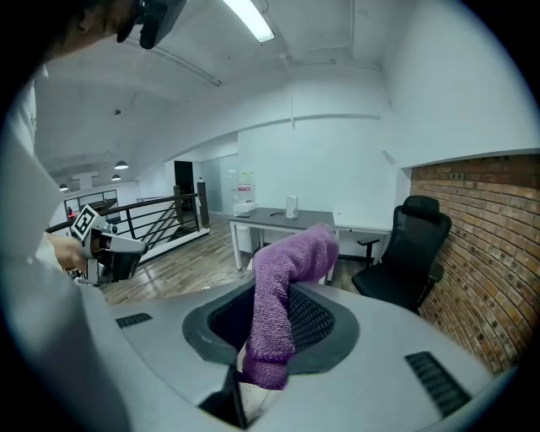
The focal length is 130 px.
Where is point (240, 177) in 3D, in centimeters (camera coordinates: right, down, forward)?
(-49.4, -61.8, 191.3)

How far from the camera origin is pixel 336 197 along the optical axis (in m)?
1.65

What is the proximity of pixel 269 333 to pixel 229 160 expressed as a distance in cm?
527.3

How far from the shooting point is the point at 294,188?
1867mm

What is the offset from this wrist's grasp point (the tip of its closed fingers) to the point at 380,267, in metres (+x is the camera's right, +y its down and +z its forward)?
(0.980, 0.403, 0.789)

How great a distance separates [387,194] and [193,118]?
4.21 metres

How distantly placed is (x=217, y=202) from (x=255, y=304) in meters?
5.79

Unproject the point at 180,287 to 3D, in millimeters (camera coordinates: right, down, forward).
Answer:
(-1147, 873, 1262)

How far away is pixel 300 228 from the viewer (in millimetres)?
1170

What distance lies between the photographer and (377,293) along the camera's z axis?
0.66 metres

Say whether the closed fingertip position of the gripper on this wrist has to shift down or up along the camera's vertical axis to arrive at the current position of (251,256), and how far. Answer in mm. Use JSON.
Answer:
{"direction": "down", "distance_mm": 595}

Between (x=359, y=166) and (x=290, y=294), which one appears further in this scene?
(x=359, y=166)

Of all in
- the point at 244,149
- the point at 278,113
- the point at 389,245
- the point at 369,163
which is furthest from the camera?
the point at 244,149

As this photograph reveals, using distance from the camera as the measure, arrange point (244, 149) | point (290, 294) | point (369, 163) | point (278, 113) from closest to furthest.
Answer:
point (290, 294) → point (369, 163) → point (278, 113) → point (244, 149)

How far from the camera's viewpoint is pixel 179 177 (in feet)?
15.06

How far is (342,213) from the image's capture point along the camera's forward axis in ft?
5.30

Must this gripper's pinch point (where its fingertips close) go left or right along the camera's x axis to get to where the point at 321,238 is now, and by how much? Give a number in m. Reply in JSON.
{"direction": "right", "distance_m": 0.052}

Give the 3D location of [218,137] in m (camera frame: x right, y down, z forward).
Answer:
(-1.089, -1.613, 2.240)

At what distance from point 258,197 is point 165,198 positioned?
1870 millimetres

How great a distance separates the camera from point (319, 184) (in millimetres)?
1705

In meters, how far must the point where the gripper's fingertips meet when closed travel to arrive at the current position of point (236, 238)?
1.58

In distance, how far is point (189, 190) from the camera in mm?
5112

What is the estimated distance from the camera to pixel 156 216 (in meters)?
2.90

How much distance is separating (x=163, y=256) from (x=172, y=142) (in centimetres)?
325.1

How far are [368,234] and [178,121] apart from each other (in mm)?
5165

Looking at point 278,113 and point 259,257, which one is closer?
point 259,257

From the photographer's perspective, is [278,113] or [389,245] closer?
[389,245]
